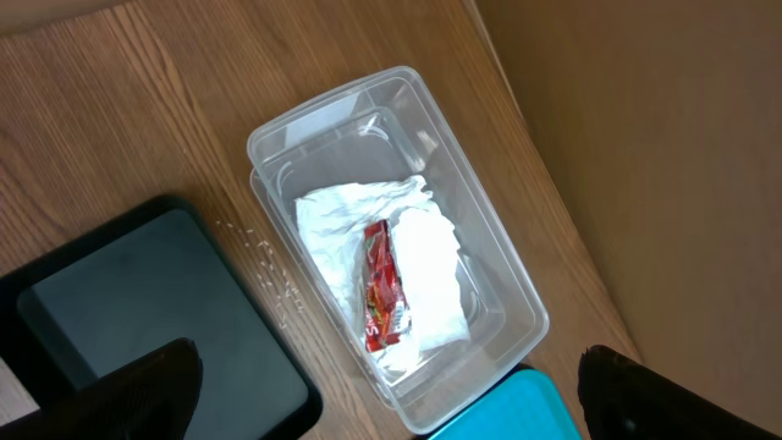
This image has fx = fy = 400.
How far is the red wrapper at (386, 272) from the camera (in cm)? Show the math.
Actual span: about 13.1 cm
Edges: (385, 220), (388, 345)
Span in the image = sqrt((388 - 385)^2 + (345 - 220)^2) = 125 px
Distance = focal length * actual span / span in the image = 400 * 13.1 / 125 = 41.9 cm
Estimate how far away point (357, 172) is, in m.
0.467
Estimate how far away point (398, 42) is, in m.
0.507
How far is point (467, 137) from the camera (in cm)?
52.7
